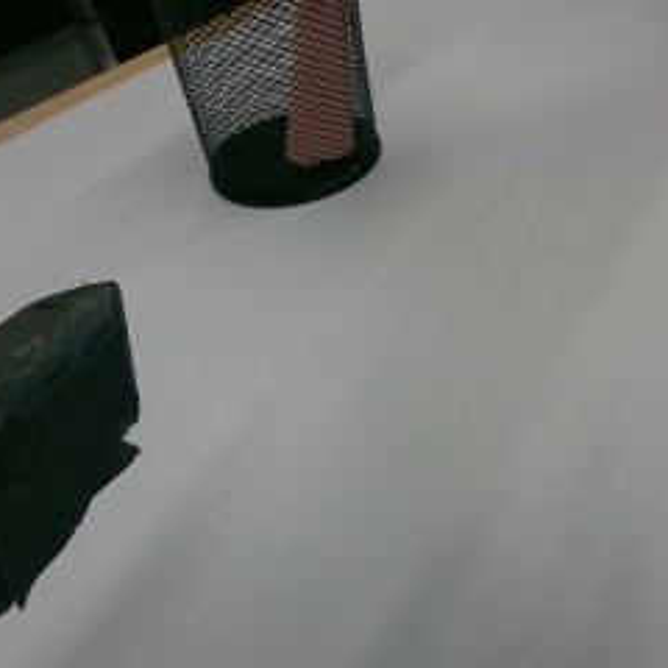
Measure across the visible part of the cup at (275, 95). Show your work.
Real span ≈ 7.6 cm
Edge pixels: (190, 108), (369, 81)
Span in pixels = sqrt((369 - 190)^2 + (108 - 81)^2) = 181 px
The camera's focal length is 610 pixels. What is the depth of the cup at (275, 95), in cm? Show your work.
Distance from the camera = focal length * real span / span in pixels = 610 * 7.6 / 181 = 25.6 cm
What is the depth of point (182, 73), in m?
0.243
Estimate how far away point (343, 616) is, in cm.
13.3
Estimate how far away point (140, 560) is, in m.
0.150
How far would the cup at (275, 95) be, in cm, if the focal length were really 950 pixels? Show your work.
Distance from the camera = focal length * real span / span in pixels = 950 * 7.6 / 181 = 39.9 cm
